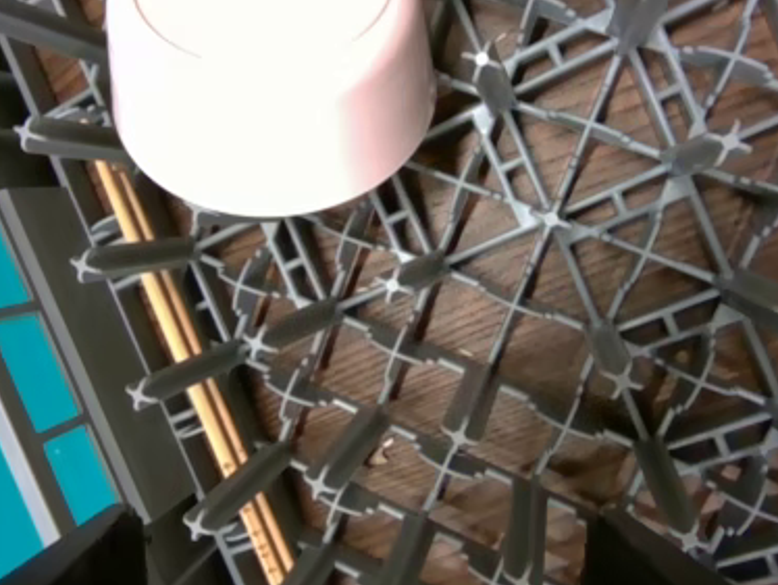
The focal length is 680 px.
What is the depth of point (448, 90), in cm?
28.6
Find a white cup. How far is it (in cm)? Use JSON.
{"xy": [273, 69], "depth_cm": 19.2}
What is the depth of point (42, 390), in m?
0.368
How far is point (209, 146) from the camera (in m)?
0.210
